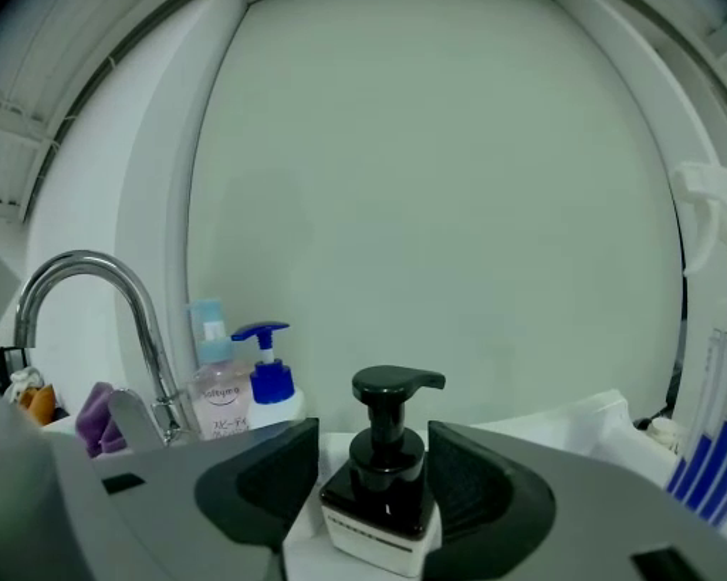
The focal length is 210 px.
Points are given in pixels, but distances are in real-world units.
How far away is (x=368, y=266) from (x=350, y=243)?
0.055 meters

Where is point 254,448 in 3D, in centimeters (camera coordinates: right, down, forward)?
(-3.7, 5.1, 5.6)

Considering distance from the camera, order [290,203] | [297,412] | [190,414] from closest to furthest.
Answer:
[297,412], [190,414], [290,203]

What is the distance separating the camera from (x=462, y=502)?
2.01 inches

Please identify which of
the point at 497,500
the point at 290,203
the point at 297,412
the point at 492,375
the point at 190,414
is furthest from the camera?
the point at 290,203

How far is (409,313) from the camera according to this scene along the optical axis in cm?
38.0

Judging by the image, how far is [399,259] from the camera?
1.267 ft

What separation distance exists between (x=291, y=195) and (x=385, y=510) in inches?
19.19

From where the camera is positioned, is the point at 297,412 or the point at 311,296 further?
the point at 311,296

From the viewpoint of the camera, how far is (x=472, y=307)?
36.7 centimetres

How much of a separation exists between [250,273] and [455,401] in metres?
0.487

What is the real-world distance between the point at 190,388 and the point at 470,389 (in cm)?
43.1

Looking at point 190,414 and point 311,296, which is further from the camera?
point 311,296

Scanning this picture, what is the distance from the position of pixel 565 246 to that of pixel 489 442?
1.649 feet

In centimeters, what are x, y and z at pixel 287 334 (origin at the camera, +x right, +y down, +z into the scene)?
(-15.0, 8.4, 40.2)

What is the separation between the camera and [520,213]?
36.2 centimetres

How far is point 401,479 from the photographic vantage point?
0.275 feet

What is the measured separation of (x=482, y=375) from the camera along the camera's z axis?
35.7cm

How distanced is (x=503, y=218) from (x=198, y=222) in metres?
0.677

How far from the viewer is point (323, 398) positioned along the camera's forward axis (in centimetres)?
38.7

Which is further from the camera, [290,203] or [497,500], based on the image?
[290,203]

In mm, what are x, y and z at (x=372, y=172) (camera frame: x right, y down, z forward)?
(16, -232, 399)

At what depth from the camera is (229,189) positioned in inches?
17.28
